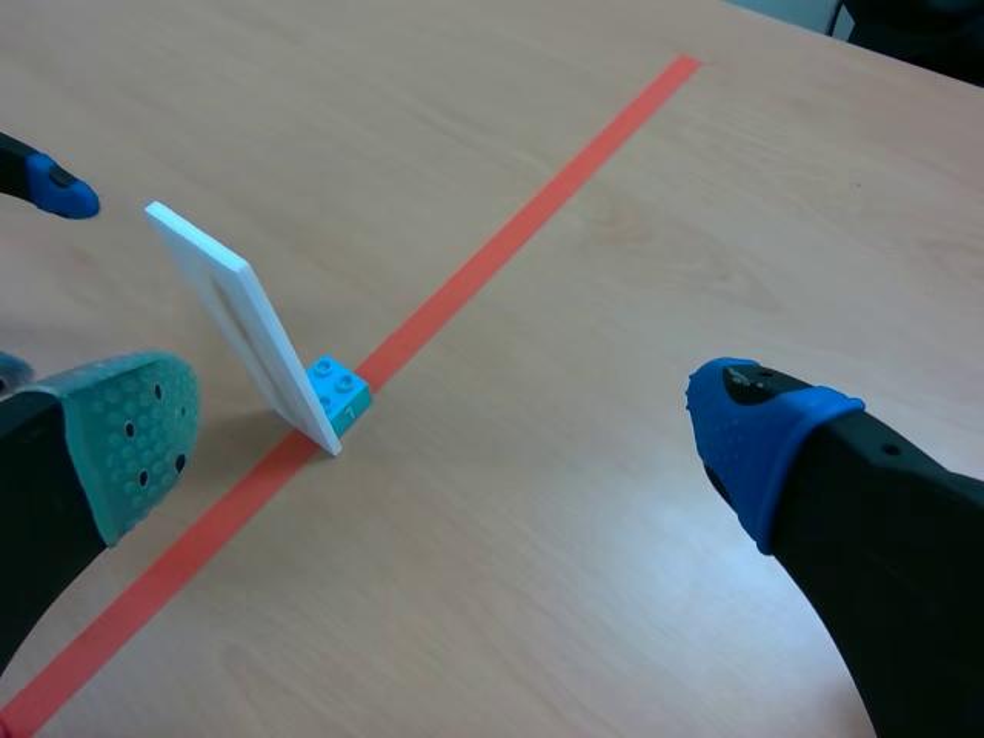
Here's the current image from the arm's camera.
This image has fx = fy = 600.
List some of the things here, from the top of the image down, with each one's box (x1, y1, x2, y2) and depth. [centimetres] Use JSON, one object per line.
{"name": "red tape strip", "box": [0, 55, 700, 738], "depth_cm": 27.3}
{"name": "blue toy brick", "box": [308, 355, 372, 437], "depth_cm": 31.9}

